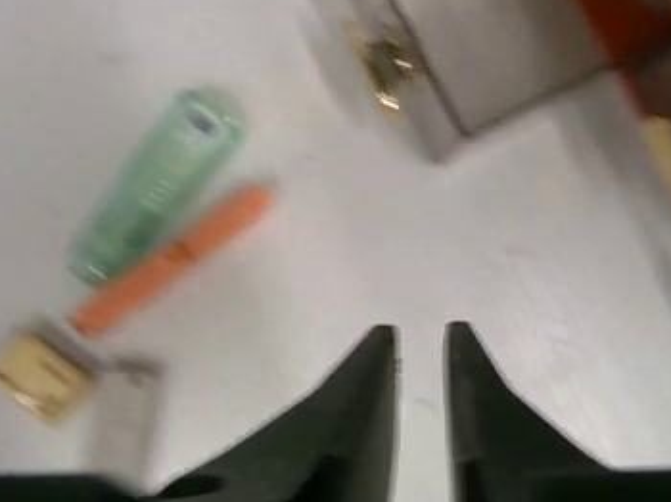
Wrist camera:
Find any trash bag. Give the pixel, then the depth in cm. I'd need a view that shows the trash bag, and this one doesn't.
